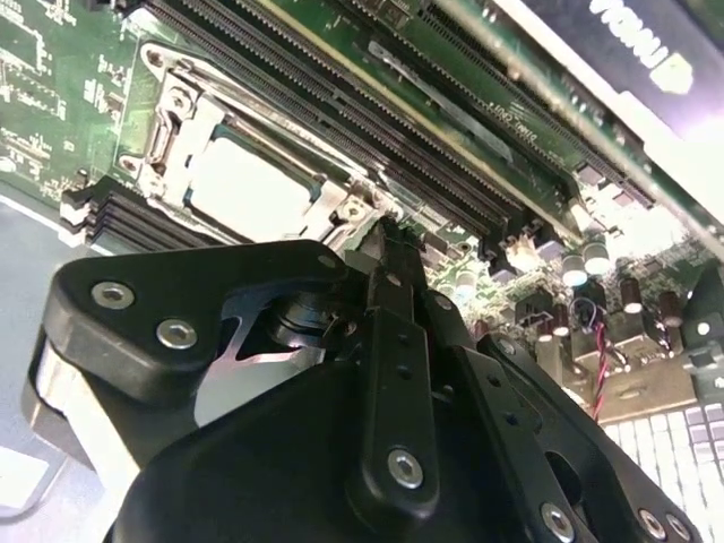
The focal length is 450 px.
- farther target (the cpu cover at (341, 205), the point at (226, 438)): cpu cover at (341, 205)
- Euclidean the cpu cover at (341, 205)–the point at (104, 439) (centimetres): 11.5
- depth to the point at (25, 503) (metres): 0.168
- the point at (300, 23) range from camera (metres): 0.091
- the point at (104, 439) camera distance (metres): 0.067
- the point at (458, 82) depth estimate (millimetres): 126
